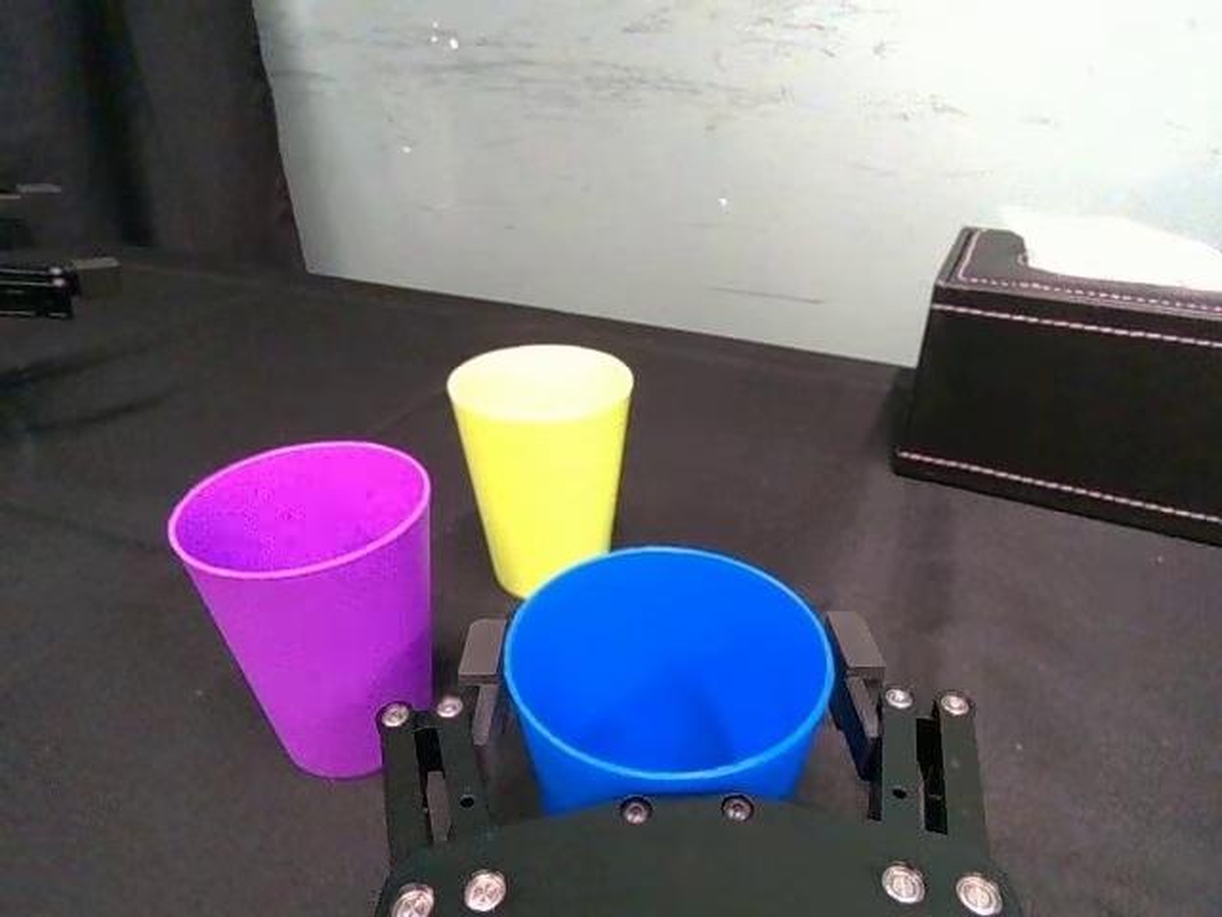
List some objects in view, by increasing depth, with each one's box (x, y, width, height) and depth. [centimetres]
yellow cup: [447, 344, 187, 254]; 23.3 cm
purple cup: [168, 441, 264, 337]; 23.4 cm
black leather tissue box: [894, 227, 328, 317]; 31.5 cm
white tissue: [1002, 208, 220, 82]; 33.3 cm

